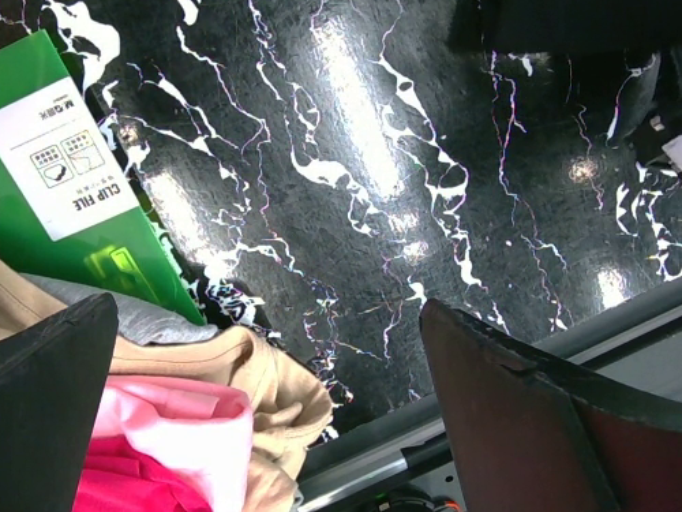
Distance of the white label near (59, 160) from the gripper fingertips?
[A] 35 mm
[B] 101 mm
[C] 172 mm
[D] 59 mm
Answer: C
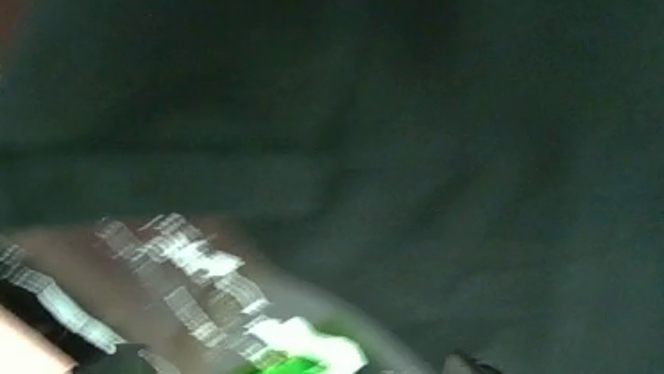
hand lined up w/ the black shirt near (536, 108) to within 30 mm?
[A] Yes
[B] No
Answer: B
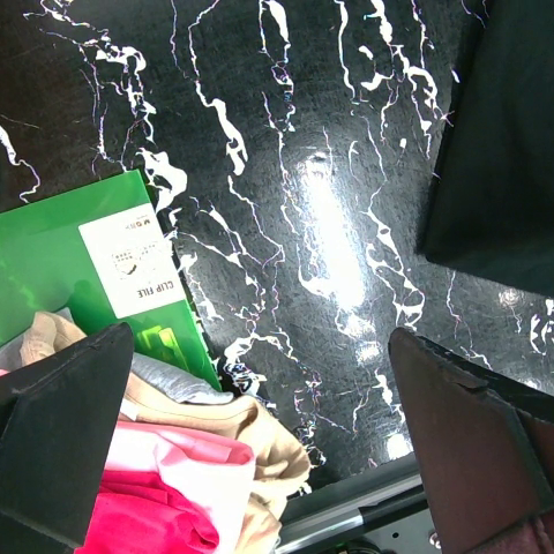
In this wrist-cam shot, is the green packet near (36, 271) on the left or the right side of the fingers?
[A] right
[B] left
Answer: B
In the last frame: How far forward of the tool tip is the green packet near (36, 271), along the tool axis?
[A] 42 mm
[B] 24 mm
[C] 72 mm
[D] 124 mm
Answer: D
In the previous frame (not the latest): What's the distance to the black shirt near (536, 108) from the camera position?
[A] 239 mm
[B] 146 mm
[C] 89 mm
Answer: B
